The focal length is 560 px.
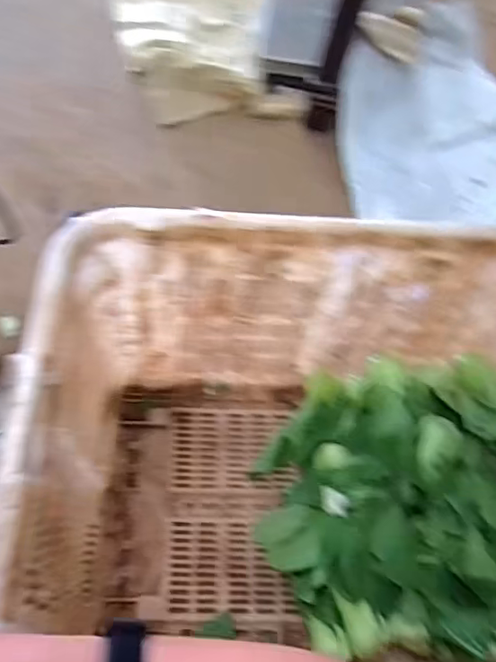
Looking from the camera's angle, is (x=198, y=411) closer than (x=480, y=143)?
Yes

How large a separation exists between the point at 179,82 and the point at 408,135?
47.7 cm

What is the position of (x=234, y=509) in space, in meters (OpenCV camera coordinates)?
(-0.019, 0.254, 0.792)

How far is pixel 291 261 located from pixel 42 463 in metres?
0.351

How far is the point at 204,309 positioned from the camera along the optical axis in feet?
2.400

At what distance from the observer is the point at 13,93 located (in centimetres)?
111.0

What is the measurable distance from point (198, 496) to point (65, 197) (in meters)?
0.619

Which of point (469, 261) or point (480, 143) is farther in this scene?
point (480, 143)

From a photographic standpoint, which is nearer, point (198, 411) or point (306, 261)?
point (306, 261)

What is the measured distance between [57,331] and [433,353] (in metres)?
0.530

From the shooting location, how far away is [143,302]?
0.701 m

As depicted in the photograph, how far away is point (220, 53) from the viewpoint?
4.194 feet

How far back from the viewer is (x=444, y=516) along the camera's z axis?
2.441 feet

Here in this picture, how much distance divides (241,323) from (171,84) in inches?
25.69

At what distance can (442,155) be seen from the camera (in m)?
1.140

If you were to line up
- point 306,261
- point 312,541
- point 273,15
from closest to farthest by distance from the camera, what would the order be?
point 306,261, point 312,541, point 273,15

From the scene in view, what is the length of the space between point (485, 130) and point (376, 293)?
0.653 m

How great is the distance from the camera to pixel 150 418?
0.838 metres

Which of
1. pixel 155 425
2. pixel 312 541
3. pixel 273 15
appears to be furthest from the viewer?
pixel 273 15

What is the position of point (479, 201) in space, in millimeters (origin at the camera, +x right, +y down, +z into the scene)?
(445, -249, 1110)

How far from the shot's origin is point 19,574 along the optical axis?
42.8 cm

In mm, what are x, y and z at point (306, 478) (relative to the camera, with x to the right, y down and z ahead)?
(82, 207, 789)

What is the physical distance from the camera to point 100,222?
1.901 feet
